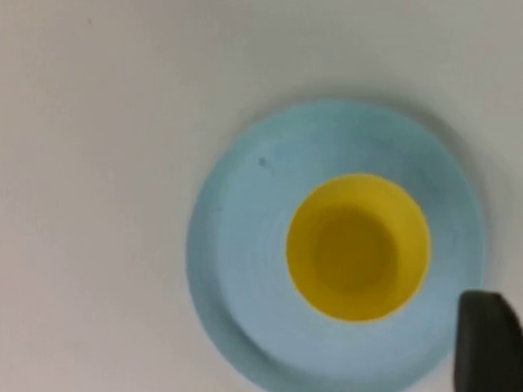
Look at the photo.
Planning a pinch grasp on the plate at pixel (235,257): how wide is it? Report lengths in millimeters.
178
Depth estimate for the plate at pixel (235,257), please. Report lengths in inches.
16.9
